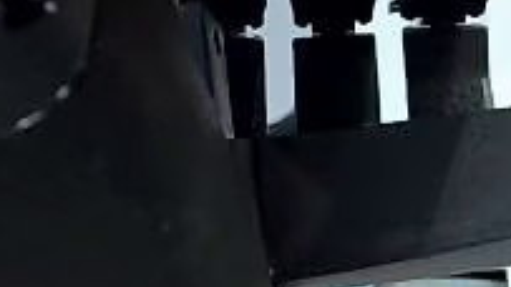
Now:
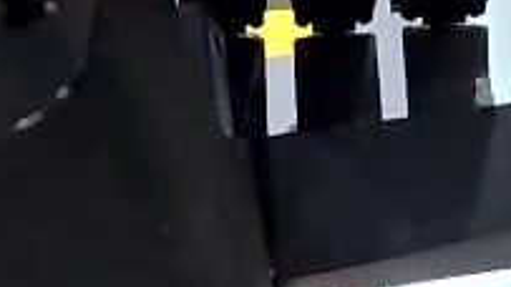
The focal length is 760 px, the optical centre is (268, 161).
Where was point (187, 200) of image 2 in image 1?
on the gripper
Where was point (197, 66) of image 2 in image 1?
on the gripper
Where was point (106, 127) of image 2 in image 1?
on the gripper
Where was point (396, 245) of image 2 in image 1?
on the gripper
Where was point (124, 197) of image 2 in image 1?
on the gripper
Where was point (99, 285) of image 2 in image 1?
on the gripper
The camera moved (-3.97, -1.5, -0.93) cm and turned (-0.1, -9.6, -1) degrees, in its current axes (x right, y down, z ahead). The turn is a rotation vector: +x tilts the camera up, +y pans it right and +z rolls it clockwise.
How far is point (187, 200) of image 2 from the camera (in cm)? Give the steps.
In image 1: it moves with the camera, so can't triangulate
Depth by eye ≈ 6.6 cm
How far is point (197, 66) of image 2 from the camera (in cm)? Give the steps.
In image 1: it moves with the camera, so can't triangulate
Depth by eye ≈ 6.8 cm
